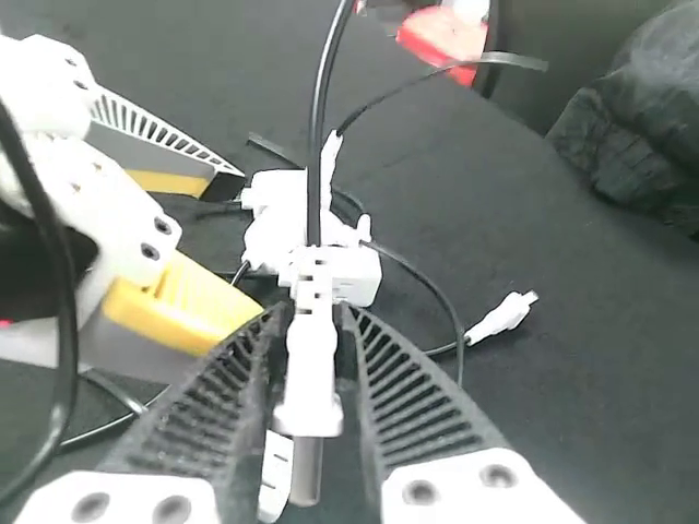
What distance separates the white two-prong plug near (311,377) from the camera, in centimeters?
11.6
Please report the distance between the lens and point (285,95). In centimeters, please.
43.2
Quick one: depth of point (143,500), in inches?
2.8
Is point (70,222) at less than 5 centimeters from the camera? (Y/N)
N.
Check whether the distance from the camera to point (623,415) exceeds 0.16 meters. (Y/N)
Y.
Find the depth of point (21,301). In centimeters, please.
10.5
